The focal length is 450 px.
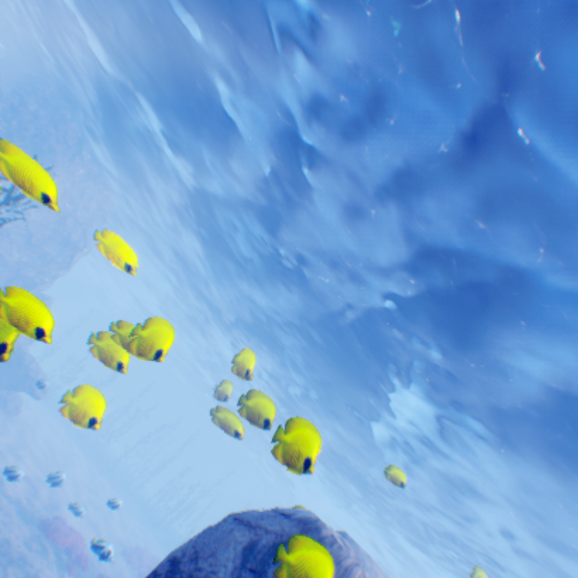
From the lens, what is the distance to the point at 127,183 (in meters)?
25.3

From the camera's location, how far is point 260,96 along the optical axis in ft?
39.4

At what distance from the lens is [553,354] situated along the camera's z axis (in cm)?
979

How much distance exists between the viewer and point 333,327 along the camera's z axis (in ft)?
55.8

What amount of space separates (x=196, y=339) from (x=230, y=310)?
44.4ft

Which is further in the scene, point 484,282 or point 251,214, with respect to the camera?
point 251,214

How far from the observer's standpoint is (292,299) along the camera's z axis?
717 inches

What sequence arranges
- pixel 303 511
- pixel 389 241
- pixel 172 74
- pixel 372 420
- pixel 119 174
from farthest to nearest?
pixel 119 174, pixel 372 420, pixel 172 74, pixel 389 241, pixel 303 511

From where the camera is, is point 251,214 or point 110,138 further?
point 110,138

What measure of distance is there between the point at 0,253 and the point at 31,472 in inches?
466

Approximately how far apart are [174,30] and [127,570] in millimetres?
24062

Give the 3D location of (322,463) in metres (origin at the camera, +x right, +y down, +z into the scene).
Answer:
(2.41, 12.77, 31.95)

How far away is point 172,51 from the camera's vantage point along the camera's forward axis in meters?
13.8

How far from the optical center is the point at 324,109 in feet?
34.7

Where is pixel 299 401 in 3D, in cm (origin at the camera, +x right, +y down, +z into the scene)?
(62, 676, 2642)

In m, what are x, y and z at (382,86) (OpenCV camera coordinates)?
(1.79, -3.82, 9.06)

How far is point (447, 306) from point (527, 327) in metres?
2.00

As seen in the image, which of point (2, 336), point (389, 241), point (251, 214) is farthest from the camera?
point (251, 214)

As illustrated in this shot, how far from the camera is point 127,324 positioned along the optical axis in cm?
563

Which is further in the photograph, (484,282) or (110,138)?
(110,138)

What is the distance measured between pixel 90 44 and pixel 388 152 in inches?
547

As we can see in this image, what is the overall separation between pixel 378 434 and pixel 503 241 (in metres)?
13.6

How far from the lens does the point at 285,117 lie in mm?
11772
